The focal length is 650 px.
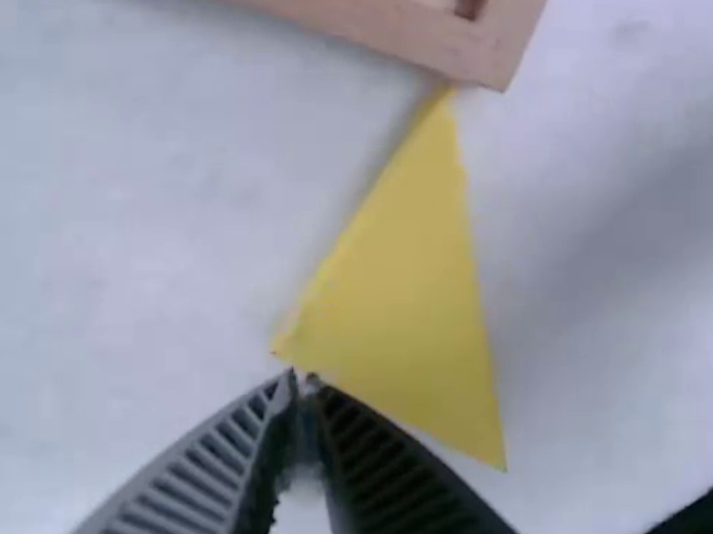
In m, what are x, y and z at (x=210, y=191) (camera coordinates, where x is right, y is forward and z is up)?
(-0.033, 0.145, 0.017)

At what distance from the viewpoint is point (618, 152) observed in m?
0.142

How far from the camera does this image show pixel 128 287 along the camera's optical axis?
0.152m

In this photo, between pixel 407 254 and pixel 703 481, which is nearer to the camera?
pixel 407 254

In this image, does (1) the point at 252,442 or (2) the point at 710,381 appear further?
(2) the point at 710,381

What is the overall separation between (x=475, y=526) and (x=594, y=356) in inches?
3.40

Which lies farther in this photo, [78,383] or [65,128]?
[78,383]

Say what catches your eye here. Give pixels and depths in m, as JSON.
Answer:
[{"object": "yellow triangle", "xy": [413, 309], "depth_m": 0.158}]

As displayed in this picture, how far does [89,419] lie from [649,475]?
0.496ft

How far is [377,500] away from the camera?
9.7 centimetres

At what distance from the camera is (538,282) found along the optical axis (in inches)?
6.10

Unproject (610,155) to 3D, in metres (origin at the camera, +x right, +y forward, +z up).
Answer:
(0.055, 0.143, 0.024)

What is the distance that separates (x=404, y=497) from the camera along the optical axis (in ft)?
0.317

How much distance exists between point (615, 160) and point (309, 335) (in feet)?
0.264

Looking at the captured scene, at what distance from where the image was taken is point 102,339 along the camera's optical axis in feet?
0.518

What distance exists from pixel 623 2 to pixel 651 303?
0.226 ft

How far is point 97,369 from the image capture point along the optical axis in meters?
0.162

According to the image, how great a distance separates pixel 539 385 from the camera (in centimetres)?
16.7
